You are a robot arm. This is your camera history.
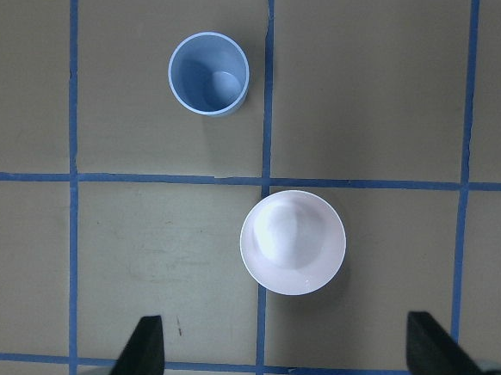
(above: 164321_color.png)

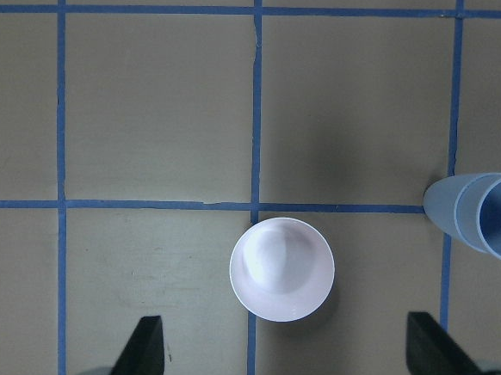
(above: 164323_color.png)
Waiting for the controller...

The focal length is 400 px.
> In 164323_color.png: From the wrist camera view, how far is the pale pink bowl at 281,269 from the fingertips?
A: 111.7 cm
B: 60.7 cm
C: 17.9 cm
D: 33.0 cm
D
